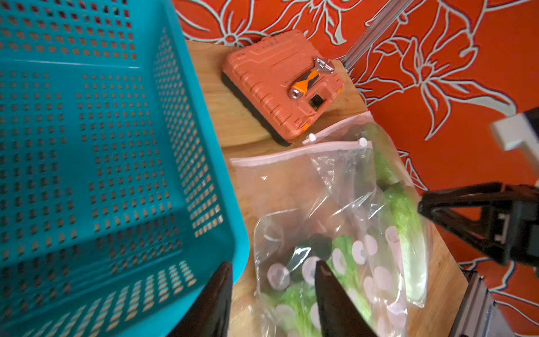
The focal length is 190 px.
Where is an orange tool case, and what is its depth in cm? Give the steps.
Location: (262, 69)
Endpoints: (251, 45), (317, 118)
Apparent span = √((317 − 251)² + (118 − 45)²) = 98 px
Real span ≈ 18.5 cm
Distance from the camera = focal length × real span / apparent span = 190 × 18.5 / 98 = 35.9 cm
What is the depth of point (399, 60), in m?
0.583
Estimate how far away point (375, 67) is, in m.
0.641
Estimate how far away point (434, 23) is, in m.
0.504
